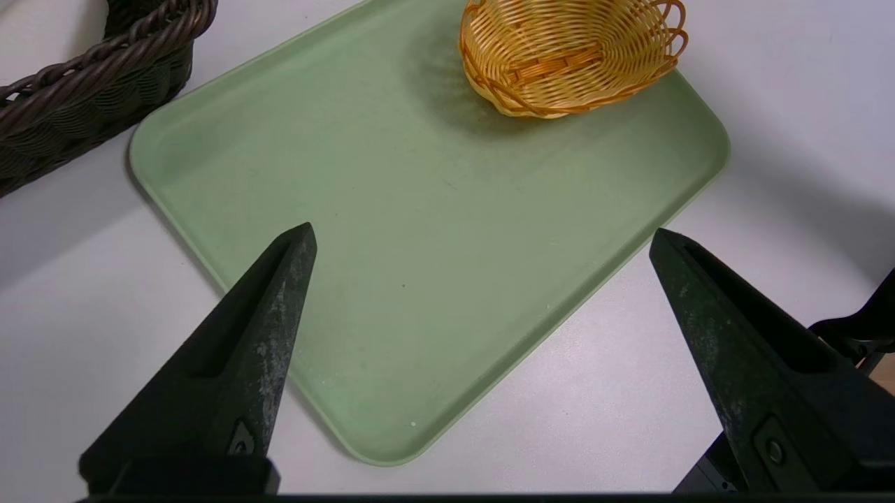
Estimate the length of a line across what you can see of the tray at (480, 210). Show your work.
Physical size ~ 27.3 cm
Opposite edges: (321, 25), (561, 321)
Apparent size = sqrt((561 - 321)**2 + (321 - 25)**2) = 381 px
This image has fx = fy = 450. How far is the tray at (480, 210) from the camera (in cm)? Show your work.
Depth = focal length * physical size / apparent size = 450 * 27.3 / 381 = 32.2 cm
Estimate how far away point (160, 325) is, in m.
0.267
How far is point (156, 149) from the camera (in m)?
0.284
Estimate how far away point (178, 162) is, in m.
0.287
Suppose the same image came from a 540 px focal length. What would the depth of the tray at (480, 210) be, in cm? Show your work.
Depth = focal length * physical size / apparent size = 540 * 27.3 / 381 = 38.7 cm
